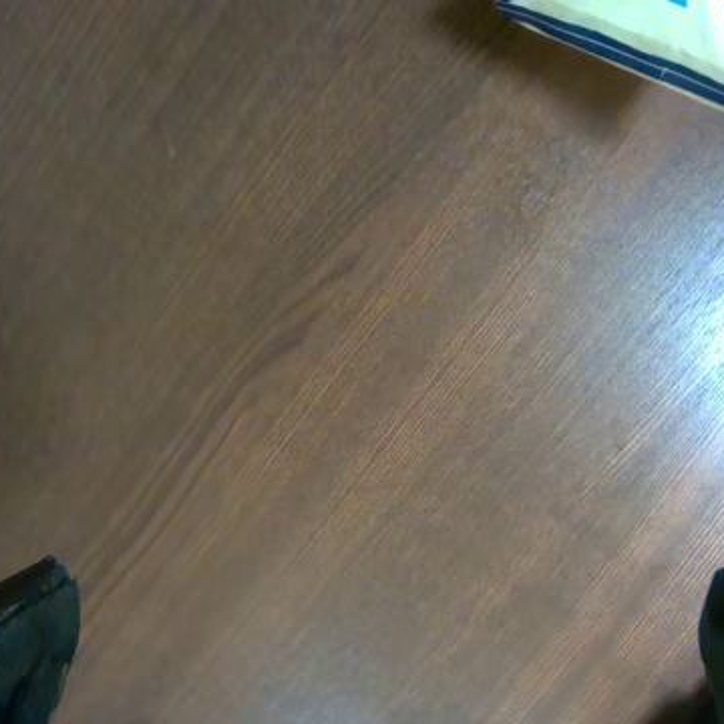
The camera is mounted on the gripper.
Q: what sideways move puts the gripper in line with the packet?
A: 135mm right.
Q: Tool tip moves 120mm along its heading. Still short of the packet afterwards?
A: Yes.
